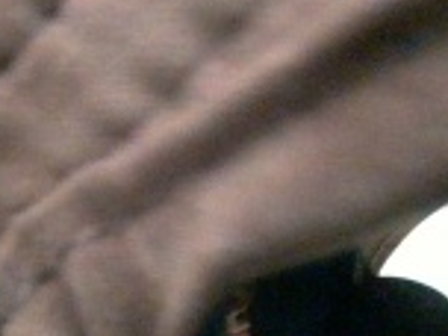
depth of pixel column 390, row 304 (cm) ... 7.5
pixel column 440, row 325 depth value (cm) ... 7.2
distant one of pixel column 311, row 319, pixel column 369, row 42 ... pixel column 311, row 319
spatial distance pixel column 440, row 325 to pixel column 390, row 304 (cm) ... 0.6
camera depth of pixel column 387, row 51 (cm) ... 4.8
